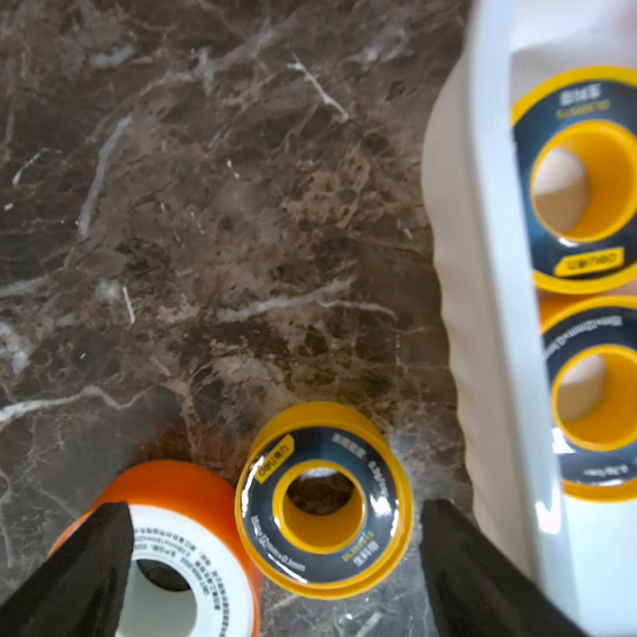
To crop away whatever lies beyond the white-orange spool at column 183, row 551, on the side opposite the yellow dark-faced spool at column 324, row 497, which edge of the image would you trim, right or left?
left
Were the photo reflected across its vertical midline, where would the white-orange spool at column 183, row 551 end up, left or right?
right
